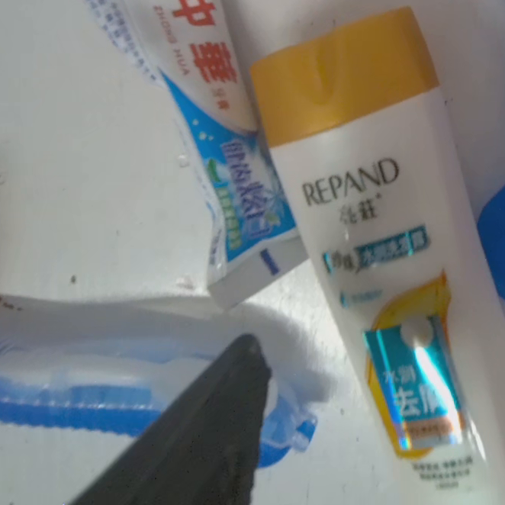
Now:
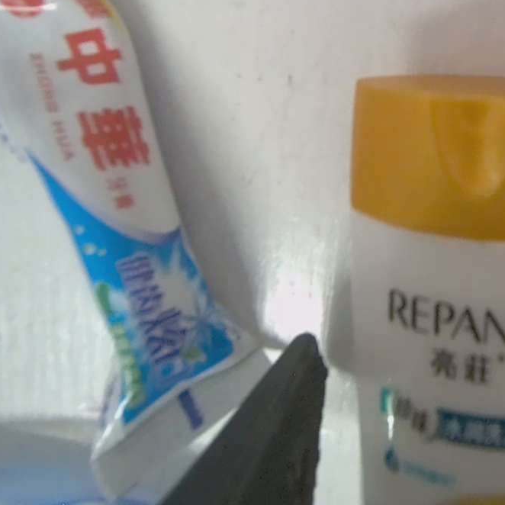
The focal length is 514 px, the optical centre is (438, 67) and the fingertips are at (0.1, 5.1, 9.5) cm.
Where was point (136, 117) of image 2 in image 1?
[226, 50]
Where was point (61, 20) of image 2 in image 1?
out of view
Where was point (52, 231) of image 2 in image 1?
[171, 131]
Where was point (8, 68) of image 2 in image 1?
[140, 15]
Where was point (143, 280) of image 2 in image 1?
[238, 159]
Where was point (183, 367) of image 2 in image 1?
[265, 226]
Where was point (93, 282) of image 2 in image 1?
[204, 159]
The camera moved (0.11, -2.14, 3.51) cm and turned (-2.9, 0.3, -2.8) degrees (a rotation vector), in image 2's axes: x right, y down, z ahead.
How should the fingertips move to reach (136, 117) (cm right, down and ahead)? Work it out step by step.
In image 1: (226, 50)
Lens distortion: small
Corrected for the turn = (226, 50) rotated by (2.9, -0.3, 2.8) degrees = (224, 13)
Disparity in y = 13 - 117 = -104 px
Pixels from centre = 13 - 67 = -54 px
Depth = (focal length · move down - pixels from centre · move ahead) / disparity = (514 · (-2.14) - (-54) · 3.51) / (-104) = (-1099.96 - (-189.54)) / (-104) = -910.42 / (-104) = 8.8 cm
Right of the camera = (x - centre x) · depth / focal length = (136 - 438) · 8.8 / 514 = -5.2 cm
Down from the camera = (y - centre y) · depth / focal length = (117 - 67) · 8.8 / 514 = 0.9 cm
Offset = (right, down, depth) - fingertips = (-5.2, 0.9, 8.8) - (0.1, 5.1, 9.5) = (-5.3, -4.2, -0.7) cm
Would the fingertips close on that exact spot? no
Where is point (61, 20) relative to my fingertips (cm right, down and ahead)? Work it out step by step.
In image 1: out of view, so can't triangulate
Depth ≈ 8.7 cm
Right of the camera = (x - centre x) · depth / focal length = (61 - 438) · 8.7 / 514 = -6.4 cm
Down from the camera = (y - centre y) · depth / focal length = (20 - 67) · 8.7 / 514 = -0.8 cm
Offset = (right, down, depth) - fingertips = (-6.4, -0.8, 8.7) - (0.1, 5.1, 9.5) = (-6.5, -5.9, -0.8) cm
Would the fingertips close on that exact spot? no
